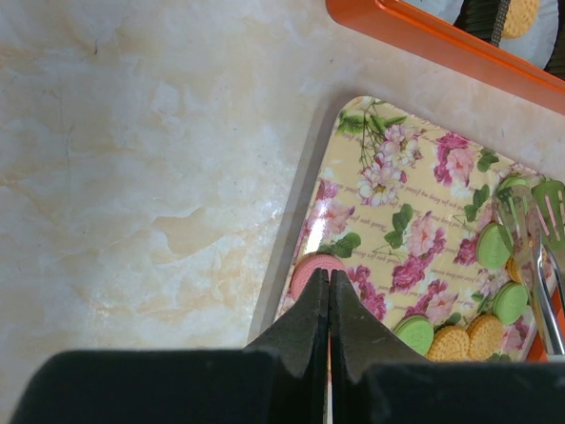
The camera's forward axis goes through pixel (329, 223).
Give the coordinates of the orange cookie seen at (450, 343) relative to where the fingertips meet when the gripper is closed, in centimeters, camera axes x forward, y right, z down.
(22.9, 11.1, 9.1)
